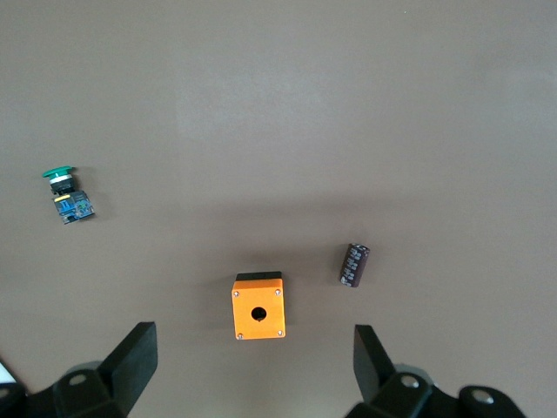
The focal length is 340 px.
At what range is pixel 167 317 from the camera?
547 millimetres

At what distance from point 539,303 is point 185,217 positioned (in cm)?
59.1

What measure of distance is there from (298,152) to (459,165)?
242 millimetres

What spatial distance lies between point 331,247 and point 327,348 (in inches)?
6.98

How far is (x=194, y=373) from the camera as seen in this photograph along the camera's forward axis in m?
0.569

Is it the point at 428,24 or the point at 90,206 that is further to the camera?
the point at 90,206

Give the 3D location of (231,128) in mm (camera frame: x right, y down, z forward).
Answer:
(-72, -119, 488)

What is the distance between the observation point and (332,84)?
479 mm

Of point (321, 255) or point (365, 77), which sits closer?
point (365, 77)

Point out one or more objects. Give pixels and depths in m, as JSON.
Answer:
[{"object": "orange box", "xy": [258, 306], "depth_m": 0.479}]

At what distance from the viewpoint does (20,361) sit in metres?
0.559

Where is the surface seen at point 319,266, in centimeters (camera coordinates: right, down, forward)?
(6.2, 8.9, 53.3)

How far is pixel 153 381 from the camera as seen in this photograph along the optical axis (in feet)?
1.874

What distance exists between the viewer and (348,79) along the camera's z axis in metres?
0.478

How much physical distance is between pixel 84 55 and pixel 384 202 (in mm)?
480

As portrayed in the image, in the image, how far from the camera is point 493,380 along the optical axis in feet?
1.903

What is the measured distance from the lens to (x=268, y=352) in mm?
562
